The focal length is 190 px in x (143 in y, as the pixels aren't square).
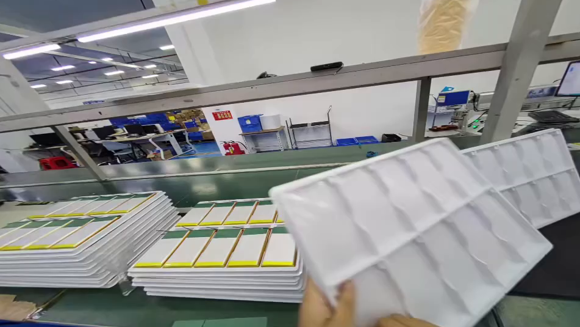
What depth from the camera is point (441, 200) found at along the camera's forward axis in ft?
0.91

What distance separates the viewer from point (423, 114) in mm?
886

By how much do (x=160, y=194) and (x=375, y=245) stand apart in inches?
29.36

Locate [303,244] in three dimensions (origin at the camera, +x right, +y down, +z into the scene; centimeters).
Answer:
(1.5, 11.1, 19.7)

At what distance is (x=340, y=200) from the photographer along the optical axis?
0.23 meters

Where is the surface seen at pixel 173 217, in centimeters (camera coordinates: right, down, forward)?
(-43.0, 26.3, 73.2)

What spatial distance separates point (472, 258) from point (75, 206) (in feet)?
3.62

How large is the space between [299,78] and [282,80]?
4.7cm

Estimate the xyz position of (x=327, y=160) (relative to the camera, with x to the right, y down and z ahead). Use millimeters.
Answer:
(350, -41, 1751)

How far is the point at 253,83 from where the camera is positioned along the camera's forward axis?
20.75 inches

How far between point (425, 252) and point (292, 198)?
0.646 feet

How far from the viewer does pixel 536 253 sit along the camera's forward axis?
27.2 centimetres

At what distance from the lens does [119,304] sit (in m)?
0.53

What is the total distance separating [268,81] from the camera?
52.2 centimetres

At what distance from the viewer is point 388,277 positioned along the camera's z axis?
207mm

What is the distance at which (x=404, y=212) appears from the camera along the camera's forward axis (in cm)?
24.8
